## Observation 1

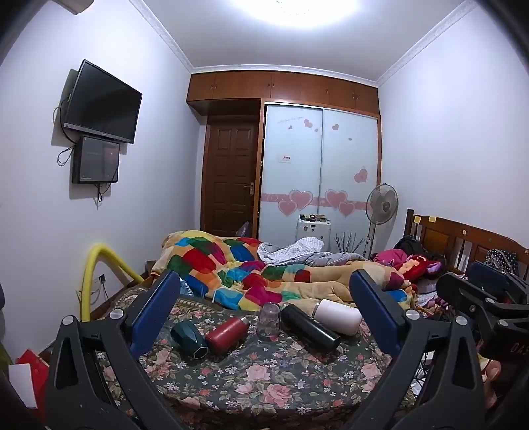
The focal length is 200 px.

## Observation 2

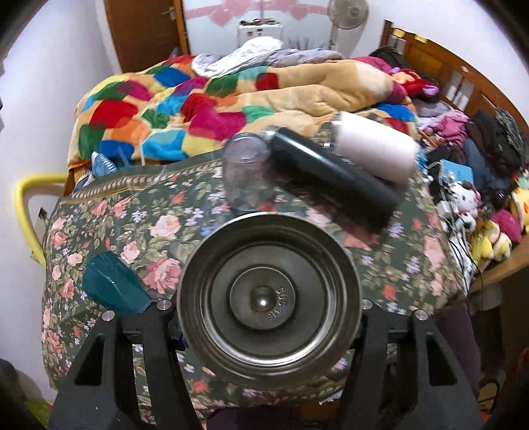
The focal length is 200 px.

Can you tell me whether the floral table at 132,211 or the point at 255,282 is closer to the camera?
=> point at 255,282
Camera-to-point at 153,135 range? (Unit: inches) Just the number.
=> 19.1
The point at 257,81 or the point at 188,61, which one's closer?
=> point at 257,81
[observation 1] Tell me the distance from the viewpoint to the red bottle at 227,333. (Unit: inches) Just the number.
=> 17.3
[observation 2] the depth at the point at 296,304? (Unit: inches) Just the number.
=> 3.3
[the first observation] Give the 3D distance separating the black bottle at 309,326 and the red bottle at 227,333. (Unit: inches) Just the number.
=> 8.4
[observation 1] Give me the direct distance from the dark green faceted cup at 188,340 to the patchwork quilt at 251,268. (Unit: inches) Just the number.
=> 28.3
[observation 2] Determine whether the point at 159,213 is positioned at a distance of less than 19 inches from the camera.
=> Yes
